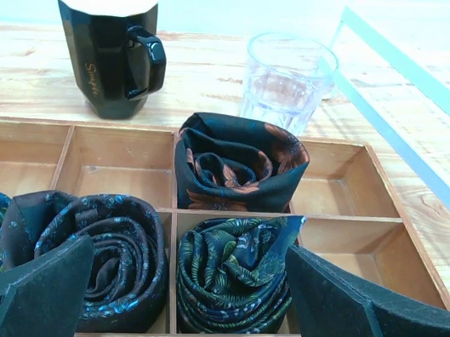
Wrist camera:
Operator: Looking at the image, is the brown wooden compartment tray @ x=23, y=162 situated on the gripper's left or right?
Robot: I'm going with left.
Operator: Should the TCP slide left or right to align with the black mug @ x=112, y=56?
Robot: Left!
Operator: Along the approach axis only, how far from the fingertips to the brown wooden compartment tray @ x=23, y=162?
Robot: 5.3 inches or so.
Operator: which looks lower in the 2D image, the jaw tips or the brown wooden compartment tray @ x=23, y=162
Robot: In the 2D image, the jaw tips appear lower than the brown wooden compartment tray @ x=23, y=162.
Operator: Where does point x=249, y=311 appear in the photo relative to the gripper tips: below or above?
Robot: Point x=249, y=311 appears below the gripper tips in the photo.
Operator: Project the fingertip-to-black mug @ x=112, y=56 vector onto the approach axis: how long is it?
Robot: Close to 7.8 inches.
